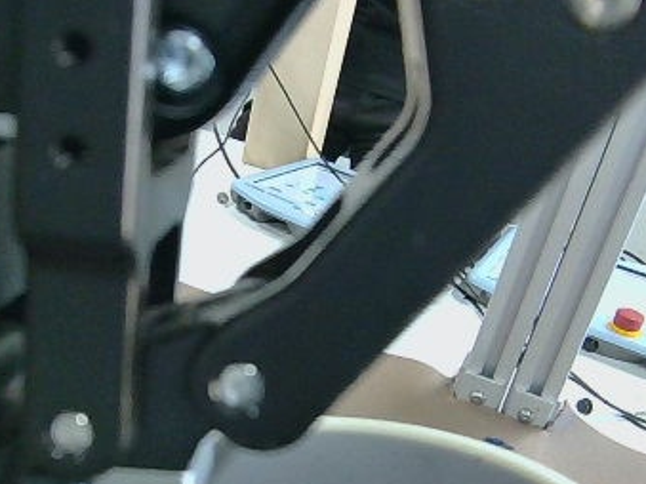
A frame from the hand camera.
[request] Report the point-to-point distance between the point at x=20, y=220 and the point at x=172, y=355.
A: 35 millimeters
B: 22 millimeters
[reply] B
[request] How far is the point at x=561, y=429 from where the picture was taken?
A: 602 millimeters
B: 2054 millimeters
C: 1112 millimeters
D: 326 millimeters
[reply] A
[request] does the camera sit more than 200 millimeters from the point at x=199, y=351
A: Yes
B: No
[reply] B
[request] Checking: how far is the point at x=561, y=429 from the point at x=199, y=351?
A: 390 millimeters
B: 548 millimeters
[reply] B
